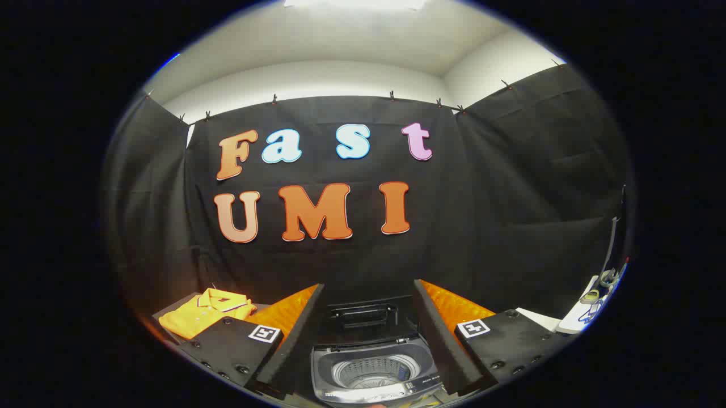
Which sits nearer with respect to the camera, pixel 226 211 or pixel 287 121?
pixel 226 211

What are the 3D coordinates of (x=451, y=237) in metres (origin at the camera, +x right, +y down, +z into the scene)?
(0.517, 0.213, 1.037)

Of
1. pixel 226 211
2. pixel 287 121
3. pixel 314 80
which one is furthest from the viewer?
pixel 314 80

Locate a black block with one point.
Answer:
[230, 348]

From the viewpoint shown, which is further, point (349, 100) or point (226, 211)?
point (349, 100)

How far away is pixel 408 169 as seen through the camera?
1029mm

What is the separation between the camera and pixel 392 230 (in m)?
0.975

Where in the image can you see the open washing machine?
(324, 362)

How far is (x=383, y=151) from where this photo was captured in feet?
3.312

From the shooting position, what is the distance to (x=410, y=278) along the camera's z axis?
3.165ft

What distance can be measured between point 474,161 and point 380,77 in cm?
141.8

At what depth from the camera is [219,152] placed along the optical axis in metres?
0.796

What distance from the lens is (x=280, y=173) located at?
2.894ft

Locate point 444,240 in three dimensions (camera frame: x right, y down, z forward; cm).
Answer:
(46.6, 23.2, 102.6)

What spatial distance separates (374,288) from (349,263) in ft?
0.748

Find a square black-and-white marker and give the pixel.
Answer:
[264, 334]

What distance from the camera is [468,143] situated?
1120 mm

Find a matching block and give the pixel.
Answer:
(507, 340)

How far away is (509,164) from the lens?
2.824 ft

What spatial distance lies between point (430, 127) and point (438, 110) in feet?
0.832

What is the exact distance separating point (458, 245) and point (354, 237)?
662mm
